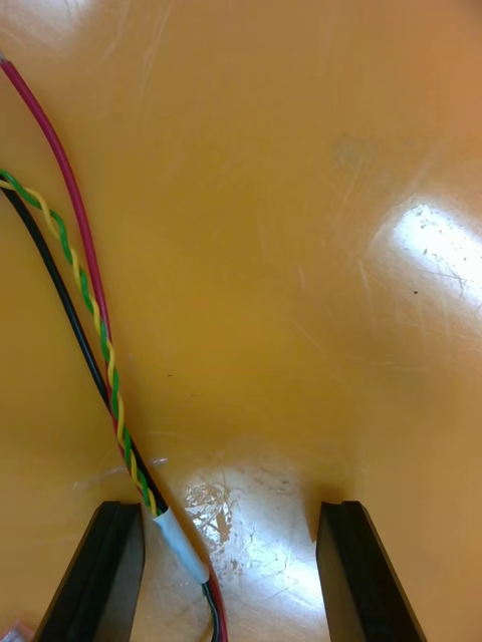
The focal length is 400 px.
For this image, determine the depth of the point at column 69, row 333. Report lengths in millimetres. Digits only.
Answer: 86
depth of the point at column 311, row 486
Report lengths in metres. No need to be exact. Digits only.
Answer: 0.10
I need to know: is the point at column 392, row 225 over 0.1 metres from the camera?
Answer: no
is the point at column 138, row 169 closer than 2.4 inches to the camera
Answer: no
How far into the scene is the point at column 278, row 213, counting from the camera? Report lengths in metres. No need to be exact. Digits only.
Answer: 0.08
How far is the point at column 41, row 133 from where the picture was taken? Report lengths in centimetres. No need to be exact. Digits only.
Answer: 7
